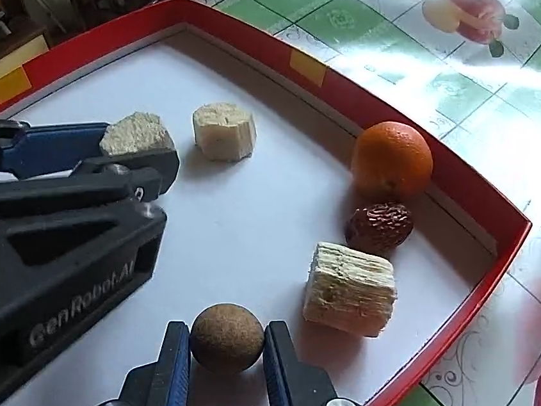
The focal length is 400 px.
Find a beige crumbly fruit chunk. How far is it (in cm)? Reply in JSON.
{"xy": [349, 293], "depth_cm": 11.5}
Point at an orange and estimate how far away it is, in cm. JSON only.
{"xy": [392, 157], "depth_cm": 14.1}
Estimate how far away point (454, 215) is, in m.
0.153
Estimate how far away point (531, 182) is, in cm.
16.4
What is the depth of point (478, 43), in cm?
22.9
